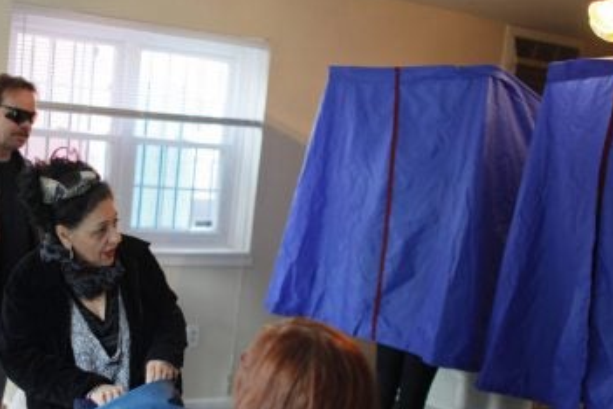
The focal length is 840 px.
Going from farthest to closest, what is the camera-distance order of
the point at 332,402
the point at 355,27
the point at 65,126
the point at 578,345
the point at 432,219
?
the point at 355,27, the point at 65,126, the point at 432,219, the point at 578,345, the point at 332,402

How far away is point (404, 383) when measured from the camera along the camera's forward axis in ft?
10.8

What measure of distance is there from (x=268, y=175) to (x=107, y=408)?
111 inches

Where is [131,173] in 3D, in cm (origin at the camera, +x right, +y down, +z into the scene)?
(-85, -15, 402)

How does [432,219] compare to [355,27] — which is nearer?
[432,219]

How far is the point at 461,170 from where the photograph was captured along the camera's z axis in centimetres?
310

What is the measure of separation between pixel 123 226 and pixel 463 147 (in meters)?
1.72

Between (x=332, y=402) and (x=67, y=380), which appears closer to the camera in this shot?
(x=332, y=402)

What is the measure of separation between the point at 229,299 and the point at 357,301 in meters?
1.19

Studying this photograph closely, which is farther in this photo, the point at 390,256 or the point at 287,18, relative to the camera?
the point at 287,18

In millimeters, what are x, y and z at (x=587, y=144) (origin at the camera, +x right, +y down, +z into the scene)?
(828, -173, 2676)

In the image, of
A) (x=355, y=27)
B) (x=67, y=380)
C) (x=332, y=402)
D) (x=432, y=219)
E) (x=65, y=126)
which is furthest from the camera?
(x=355, y=27)

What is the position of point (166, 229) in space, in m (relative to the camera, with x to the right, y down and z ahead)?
(-0.71, 0.13, 4.19)

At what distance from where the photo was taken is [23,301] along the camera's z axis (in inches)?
78.8

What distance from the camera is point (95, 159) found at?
390 cm

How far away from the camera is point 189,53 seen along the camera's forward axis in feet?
13.7

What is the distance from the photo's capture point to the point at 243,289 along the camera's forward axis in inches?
173

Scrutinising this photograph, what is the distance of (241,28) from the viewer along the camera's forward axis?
4199mm

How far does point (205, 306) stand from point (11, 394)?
148 cm

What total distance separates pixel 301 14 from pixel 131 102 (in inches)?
40.5

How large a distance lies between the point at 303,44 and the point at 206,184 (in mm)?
874

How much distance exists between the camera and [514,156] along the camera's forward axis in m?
3.19

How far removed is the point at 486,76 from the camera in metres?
3.12
